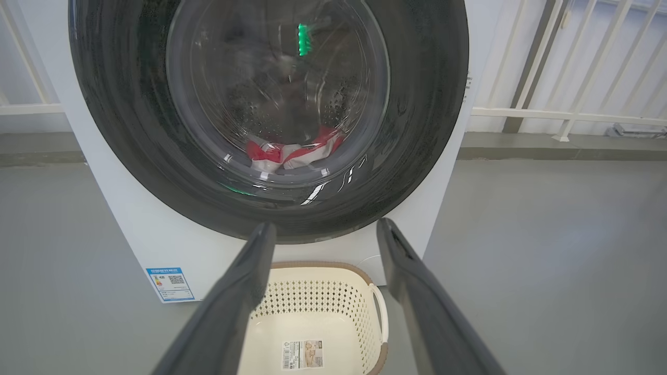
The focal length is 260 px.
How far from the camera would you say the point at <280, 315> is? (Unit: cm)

~52.5 cm

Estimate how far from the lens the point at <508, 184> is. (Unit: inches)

~41.2 in

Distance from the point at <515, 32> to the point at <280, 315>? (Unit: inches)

~54.3 in

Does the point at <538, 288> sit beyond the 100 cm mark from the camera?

No

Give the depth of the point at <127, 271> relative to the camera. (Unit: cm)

~60.4 cm

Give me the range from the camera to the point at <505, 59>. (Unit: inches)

~45.0 in

